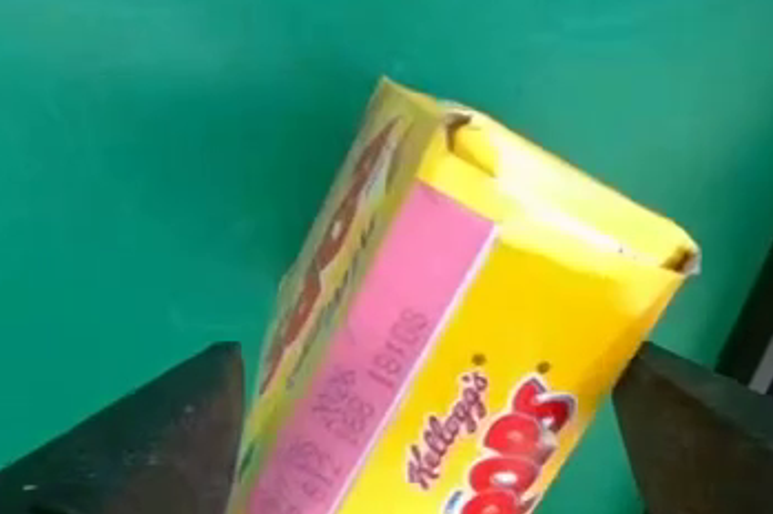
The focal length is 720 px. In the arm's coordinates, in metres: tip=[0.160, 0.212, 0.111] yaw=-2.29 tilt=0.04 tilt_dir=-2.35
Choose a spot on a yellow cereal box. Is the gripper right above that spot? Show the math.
Yellow cereal box: at (448, 384)
Going straight down, the gripper lands at: (448, 378)
Gap right in the picture: about -0.001 m
Gap up in the picture: about 0.002 m
Picture right, in the arm's axes = (cos(yaw), sin(yaw)) = (cos(-2.29), sin(-2.29)) = (-0.659, -0.752)
Picture up, in the arm's axes = (-sin(yaw), cos(yaw)) = (0.752, -0.659)
Move = gap right * picture right + gap up * picture up = -0.001 * (-0.659, -0.752) + 0.002 * (0.752, -0.659) = (0.002, -0.001) m
Goal = tip + move = (0.160, 0.212) + (0.002, -0.001) = (0.162, 0.211) m
Length of the move = sqrt(0.002^2 + (-0.001)^2) = 0.002 m
Lined up (within 0.02 m)? 0.002 < 0.02, so yes
